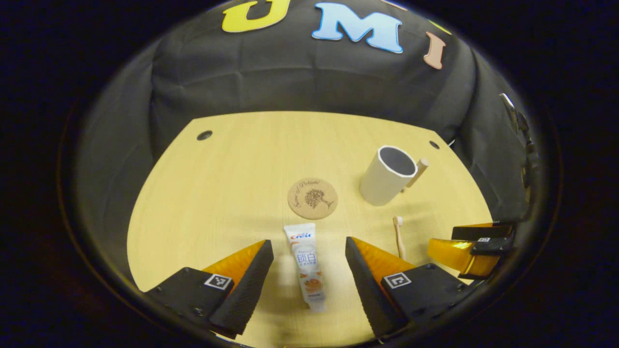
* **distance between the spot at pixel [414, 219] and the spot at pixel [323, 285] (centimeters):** 23.9
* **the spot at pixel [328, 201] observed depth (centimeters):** 28.6
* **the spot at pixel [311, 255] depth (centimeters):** 19.3
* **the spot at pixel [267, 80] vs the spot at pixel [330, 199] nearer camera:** spot at pixel [330, 199]
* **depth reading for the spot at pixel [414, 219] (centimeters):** 26.5
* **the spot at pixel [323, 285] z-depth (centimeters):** 17.6
